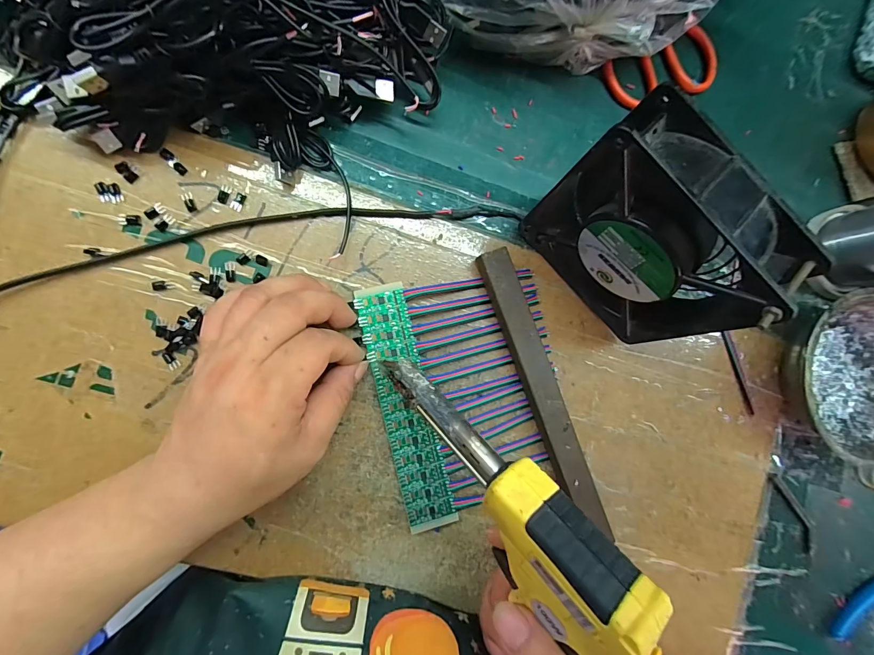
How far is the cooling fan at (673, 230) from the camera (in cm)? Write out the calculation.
Endpoints: (609, 128), (790, 317)
Physical span ~ 15.6 cm
Span in the image = sqrt((790 - 609)**2 + (317 - 128)**2) = 262 px
Focal length ~ 390 px
Distance from the camera = focal length * physical span / span in the image = 390 * 15.6 / 262 = 23.2 cm
